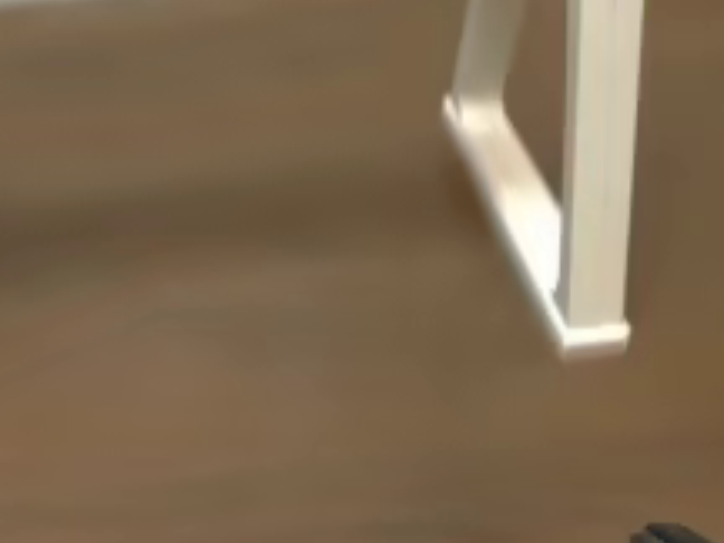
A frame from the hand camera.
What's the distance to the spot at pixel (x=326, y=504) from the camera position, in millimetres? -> Approx. 384 millimetres
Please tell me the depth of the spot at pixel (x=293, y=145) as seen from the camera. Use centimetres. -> Approx. 54.0 centimetres
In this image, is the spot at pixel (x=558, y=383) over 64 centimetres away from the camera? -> No
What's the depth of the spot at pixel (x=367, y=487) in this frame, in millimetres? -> Approx. 391 millimetres
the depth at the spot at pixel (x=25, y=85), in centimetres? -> Approx. 57.7 centimetres
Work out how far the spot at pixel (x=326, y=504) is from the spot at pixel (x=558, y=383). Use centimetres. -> Approx. 10.3 centimetres
